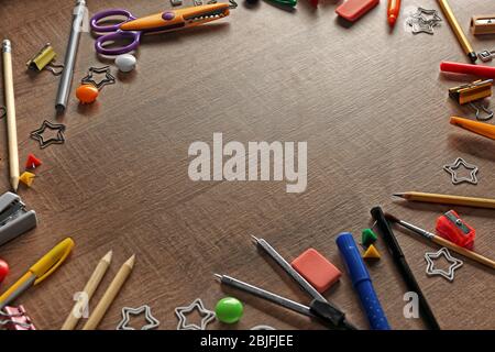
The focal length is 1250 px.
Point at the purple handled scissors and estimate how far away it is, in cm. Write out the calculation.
Location: (150, 24)
Opposite edges: (98, 35), (228, 9)
Size in the image = sqrt((228 - 98)**2 + (35 - 9)**2) = 133 px
True size ~ 15.3 cm
Depth = focal length * true size / size in the image = 1250 * 15.3 / 133 = 143.8 cm
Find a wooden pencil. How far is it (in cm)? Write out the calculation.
Location: (87, 292)
Opposite edges: (65, 329), (111, 251)
Size in the image = sqrt((111 - 65)**2 + (329 - 251)**2) = 91 px
True size ~ 8.6 cm
Depth = focal length * true size / size in the image = 1250 * 8.6 / 91 = 118.1 cm
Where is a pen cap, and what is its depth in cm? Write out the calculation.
Location: (352, 259)
Opposite edges: (342, 232), (361, 281)
Size in the image = sqrt((361 - 342)**2 + (281 - 232)**2) = 53 px
True size ~ 5.0 cm
Depth = focal length * true size / size in the image = 1250 * 5.0 / 53 = 117.9 cm
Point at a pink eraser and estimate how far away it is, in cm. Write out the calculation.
Location: (316, 270)
Opposite edges: (298, 256), (336, 282)
Size in the image = sqrt((336 - 298)**2 + (282 - 256)**2) = 46 px
True size ~ 4.4 cm
Depth = focal length * true size / size in the image = 1250 * 4.4 / 46 = 119.6 cm
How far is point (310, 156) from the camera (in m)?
1.313
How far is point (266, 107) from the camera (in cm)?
136.5
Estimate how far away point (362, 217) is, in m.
1.256
